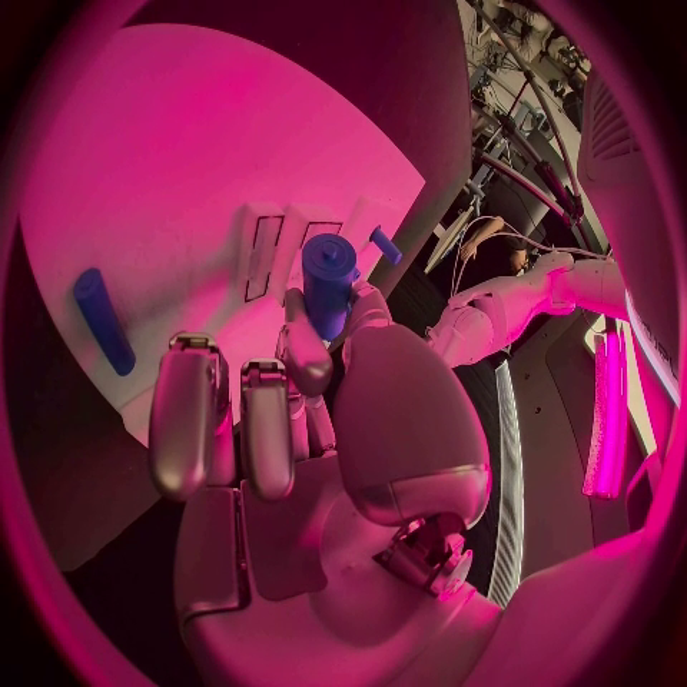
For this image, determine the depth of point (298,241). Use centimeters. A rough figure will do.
12 cm
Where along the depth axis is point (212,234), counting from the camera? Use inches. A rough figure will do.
3 in
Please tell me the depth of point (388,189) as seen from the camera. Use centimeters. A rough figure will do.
19 cm
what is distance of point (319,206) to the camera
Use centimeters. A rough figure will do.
13 cm
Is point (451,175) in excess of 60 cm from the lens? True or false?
False
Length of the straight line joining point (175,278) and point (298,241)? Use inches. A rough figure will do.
3 in
